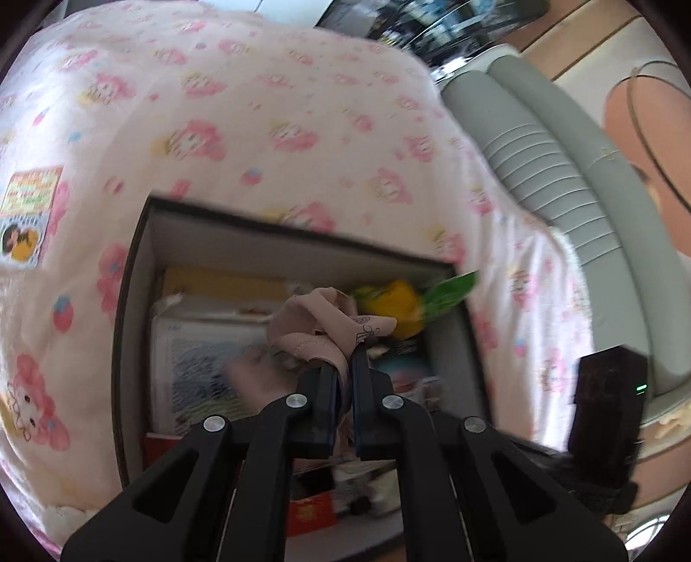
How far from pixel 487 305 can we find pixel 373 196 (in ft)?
0.842

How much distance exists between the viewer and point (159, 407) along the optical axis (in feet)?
0.438

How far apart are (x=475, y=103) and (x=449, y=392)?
1080 millimetres

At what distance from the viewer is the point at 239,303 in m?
0.204

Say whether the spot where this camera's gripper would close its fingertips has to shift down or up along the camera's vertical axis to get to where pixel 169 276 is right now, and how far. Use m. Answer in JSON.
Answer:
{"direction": "up", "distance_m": 0.039}

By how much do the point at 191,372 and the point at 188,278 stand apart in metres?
0.077

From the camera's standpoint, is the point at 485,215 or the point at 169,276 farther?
the point at 485,215

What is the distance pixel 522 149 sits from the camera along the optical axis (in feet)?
2.145

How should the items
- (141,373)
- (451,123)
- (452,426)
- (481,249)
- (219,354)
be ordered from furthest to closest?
(451,123) → (481,249) → (219,354) → (141,373) → (452,426)

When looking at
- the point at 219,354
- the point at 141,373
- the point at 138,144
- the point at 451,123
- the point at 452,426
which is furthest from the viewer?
the point at 451,123

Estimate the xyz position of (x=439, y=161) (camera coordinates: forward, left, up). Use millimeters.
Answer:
(506, -209, 262)

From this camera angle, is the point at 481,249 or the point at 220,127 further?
the point at 481,249

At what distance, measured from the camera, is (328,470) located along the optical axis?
16.6 centimetres

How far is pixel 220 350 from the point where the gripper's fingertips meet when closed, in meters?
0.101

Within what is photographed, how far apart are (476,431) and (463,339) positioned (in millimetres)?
216

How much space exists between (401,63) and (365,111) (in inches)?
18.00

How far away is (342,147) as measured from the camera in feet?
1.324

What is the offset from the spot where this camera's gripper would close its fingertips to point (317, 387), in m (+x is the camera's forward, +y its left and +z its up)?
(-0.046, 0.008, 0.000)

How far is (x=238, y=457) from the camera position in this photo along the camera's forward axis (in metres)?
0.062

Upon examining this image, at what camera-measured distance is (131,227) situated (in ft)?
0.622

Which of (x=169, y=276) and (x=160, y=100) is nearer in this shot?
(x=169, y=276)

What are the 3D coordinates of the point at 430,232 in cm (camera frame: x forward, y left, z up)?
(41.7, -14.5, 8.1)

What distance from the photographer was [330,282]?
0.252 m

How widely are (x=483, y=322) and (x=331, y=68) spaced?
721 millimetres

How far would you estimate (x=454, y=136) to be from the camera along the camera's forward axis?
0.602m

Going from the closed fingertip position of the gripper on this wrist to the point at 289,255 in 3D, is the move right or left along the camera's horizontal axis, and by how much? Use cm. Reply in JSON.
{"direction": "left", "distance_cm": 4.1}

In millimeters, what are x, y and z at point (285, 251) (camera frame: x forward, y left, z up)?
(199, 43, 23)
